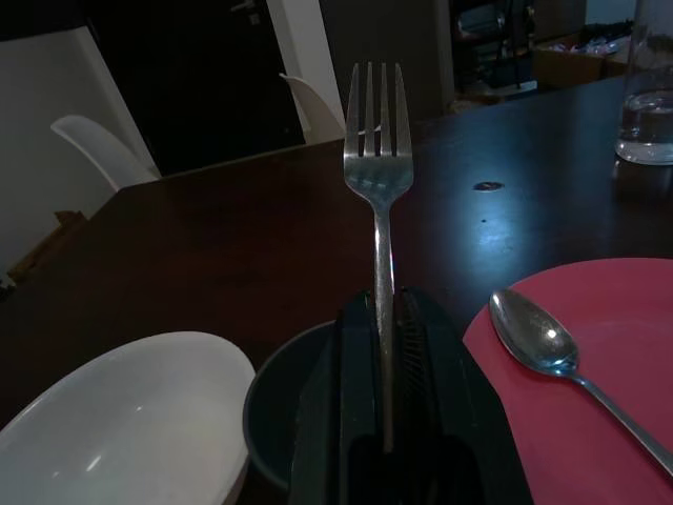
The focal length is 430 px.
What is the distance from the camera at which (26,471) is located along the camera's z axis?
9.35 inches

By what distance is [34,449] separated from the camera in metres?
0.24

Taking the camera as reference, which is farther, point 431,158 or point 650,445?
point 431,158

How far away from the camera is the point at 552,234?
352 mm

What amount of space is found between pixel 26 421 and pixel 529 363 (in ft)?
0.94

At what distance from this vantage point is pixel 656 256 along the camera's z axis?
0.990 feet

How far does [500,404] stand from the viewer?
0.228 ft

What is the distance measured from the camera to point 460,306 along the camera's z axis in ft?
1.01

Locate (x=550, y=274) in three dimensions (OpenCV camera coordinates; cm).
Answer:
(14.0, 1.9, 28.1)

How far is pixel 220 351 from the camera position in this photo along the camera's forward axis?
254 mm

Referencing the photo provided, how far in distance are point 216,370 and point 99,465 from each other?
88 mm

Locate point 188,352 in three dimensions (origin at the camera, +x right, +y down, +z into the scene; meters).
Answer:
(-0.093, 0.068, 0.269)

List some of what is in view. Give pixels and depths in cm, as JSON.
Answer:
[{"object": "fork", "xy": [378, 180], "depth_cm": 13.6}, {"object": "spoon", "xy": [546, 352], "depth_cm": 23.2}]

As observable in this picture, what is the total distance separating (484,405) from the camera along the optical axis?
0.224 ft

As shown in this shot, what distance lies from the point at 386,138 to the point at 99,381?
0.802 feet

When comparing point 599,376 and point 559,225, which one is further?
point 559,225

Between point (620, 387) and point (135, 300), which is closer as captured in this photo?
point (620, 387)

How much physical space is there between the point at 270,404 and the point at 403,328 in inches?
5.09
